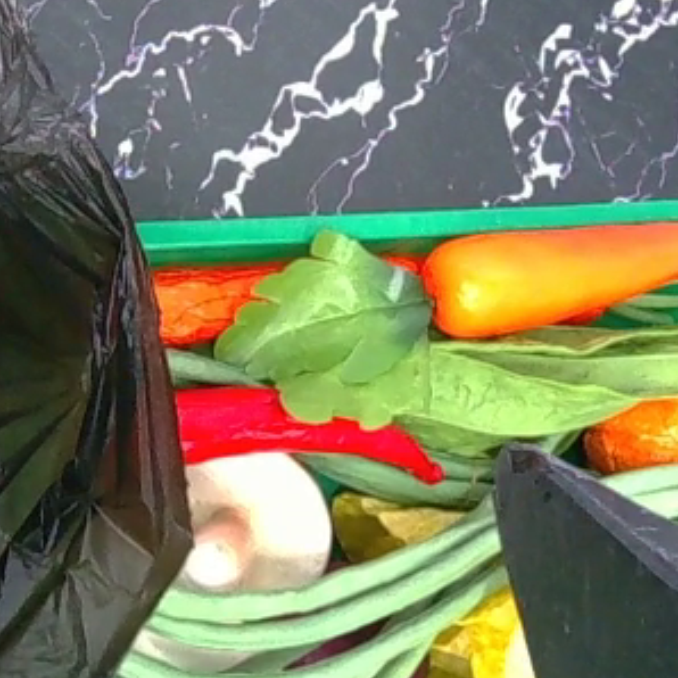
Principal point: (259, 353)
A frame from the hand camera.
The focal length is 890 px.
<question>Give me the signed offset of the leaf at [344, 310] from the camera along each of the axes x right, y down, z forward, in cm.</question>
<answer>(3.6, -1.8, 38.2)</answer>
<question>Using the camera axes x right, y down, z forward, what are the x, y, z coordinates of the carrot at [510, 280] in cm?</question>
<answer>(10.8, -3.1, 38.4)</answer>
